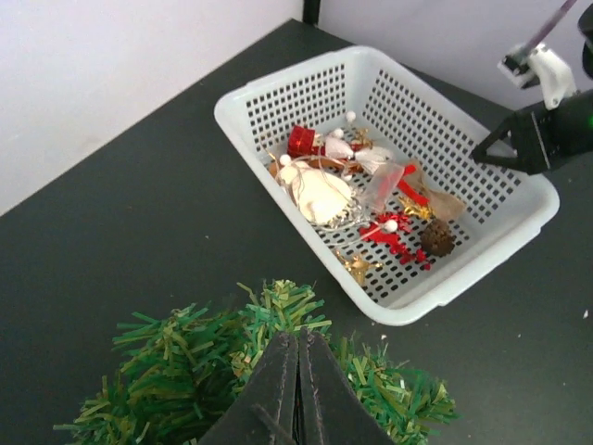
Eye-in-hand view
Could you tell me how far apart the spot at pixel (82, 333) and the spot at pixel (348, 153) really are?
A) 9.5cm
B) 39.0cm
C) 19.3cm
D) 78.9cm
B
What distance is the spot at pixel (84, 64) from the camera at?
A) 46.2cm
B) 19.3cm
C) 12.5cm
D) 29.8cm
A
Estimate the camera's range to the spot at pixel (174, 174).
A) 87.2cm
B) 29.8cm
C) 149.2cm
D) 51.0cm
D
What's the depth to the spot at pixel (82, 333)?
A) 38.3cm
B) 18.1cm
A
What depth would a depth sensor at the camera report for the spot at pixel (348, 153)?
A) 50.8cm
B) 86.3cm
A
